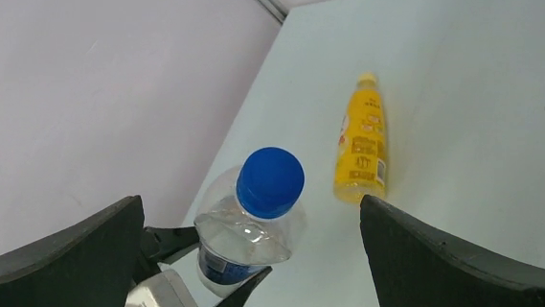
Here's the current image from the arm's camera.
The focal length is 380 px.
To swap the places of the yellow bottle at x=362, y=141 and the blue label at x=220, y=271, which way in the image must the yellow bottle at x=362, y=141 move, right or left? left
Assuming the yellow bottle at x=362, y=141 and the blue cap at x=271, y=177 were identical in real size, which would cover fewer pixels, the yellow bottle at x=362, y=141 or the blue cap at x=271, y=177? the yellow bottle
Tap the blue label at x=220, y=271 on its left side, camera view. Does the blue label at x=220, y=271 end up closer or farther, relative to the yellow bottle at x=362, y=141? closer
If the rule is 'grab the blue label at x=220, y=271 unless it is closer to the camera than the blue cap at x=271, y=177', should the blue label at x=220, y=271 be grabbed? yes
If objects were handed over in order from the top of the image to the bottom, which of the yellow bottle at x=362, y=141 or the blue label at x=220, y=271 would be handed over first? the yellow bottle
